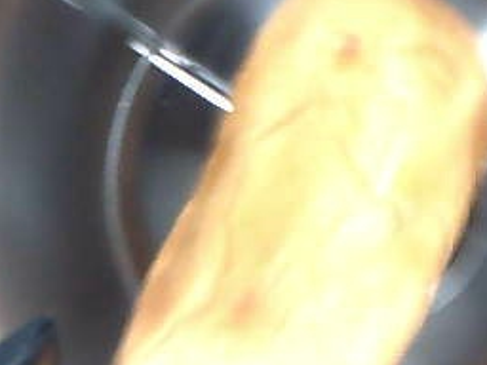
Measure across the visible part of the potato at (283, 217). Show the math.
Real size ≈ 4.4 cm
Edge pixels: (200, 181), (435, 285)
Size in the image = √((435 − 200)² + (285 − 181)²) = 257 px
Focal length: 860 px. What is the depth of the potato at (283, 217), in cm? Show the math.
Depth = focal length × real size / size in the image = 860 × 4.4 / 257 = 14.7 cm
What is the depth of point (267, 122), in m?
0.15
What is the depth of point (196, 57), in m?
0.23
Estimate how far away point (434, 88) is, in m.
0.15
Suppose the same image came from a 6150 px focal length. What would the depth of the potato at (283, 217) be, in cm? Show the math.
Depth = focal length × real size / size in the image = 6150 × 4.4 / 257 = 105.3 cm
